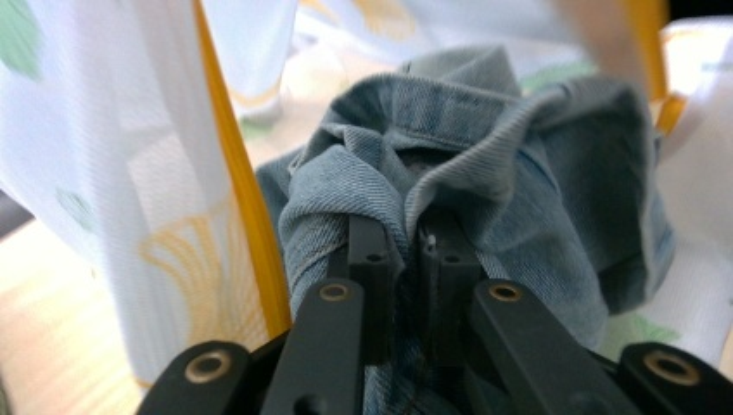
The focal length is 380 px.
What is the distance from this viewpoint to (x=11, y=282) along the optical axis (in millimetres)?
307

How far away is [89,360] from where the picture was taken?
0.243 m

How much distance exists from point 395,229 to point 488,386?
0.040m

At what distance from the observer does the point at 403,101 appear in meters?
0.113

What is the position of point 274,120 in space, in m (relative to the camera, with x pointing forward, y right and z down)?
(0.412, -0.102, -0.096)

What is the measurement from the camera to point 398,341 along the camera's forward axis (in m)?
0.090

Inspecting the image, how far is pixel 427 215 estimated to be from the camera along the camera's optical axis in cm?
9.7

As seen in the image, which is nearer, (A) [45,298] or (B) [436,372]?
(B) [436,372]

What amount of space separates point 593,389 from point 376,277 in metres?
0.041

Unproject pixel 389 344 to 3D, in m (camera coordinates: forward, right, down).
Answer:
(0.084, 0.005, 0.031)

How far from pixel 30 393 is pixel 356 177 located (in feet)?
0.915

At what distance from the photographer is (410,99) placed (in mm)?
112

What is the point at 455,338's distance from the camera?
0.081 metres

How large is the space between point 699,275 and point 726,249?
28mm

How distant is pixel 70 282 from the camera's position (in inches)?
11.64

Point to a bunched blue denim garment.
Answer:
(484, 147)

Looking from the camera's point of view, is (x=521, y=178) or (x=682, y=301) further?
(x=682, y=301)

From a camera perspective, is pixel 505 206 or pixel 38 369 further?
pixel 38 369
